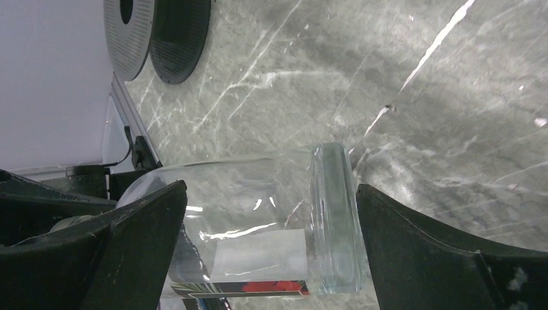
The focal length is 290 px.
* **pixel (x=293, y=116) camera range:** 26.5 cm
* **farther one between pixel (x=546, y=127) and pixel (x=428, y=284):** pixel (x=546, y=127)
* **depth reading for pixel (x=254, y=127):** 30.7 cm
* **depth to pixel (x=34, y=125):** 62.2 cm
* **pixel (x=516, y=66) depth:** 14.6 cm
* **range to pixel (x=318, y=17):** 23.5 cm
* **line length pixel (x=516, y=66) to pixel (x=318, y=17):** 14.3 cm
